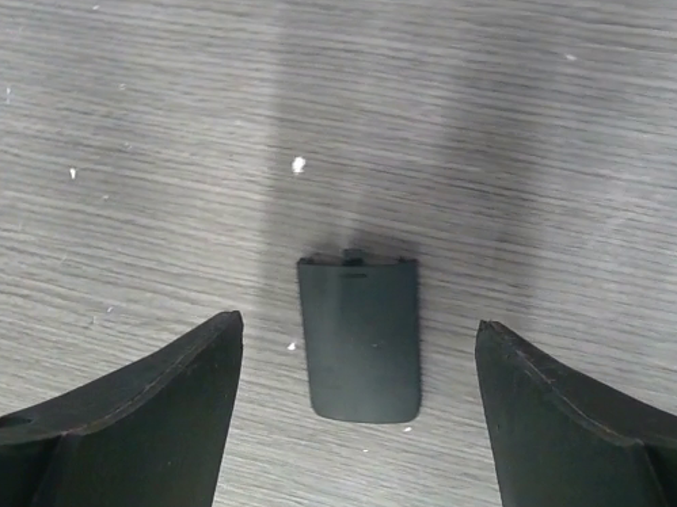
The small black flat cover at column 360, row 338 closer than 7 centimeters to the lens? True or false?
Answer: False
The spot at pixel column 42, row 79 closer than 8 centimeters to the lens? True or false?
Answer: False
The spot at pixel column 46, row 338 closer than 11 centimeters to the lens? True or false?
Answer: False
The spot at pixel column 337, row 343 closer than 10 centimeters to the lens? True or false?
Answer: False
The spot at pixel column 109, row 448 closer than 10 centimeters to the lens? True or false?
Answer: True
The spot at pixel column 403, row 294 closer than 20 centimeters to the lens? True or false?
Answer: True
